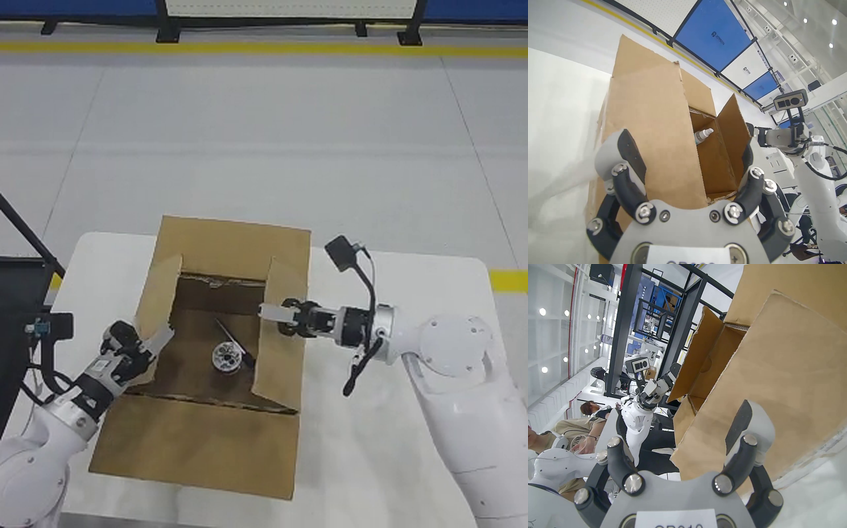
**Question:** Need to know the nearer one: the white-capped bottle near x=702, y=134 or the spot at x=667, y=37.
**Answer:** The white-capped bottle near x=702, y=134.

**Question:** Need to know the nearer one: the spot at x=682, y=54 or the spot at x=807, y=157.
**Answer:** The spot at x=807, y=157.

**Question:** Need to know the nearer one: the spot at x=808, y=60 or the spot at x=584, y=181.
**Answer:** The spot at x=584, y=181.

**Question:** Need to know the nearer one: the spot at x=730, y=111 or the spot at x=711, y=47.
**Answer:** The spot at x=730, y=111.

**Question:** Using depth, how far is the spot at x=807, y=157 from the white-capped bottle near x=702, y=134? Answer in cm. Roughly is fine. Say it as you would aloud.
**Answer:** Twenty-nine centimetres.

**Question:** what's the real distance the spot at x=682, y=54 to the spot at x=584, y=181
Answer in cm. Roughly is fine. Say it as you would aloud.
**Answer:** Two hundred sixty-one centimetres.

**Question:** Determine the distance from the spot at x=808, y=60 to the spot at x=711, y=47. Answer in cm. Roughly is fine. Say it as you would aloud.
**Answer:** Four hundred eighty centimetres.

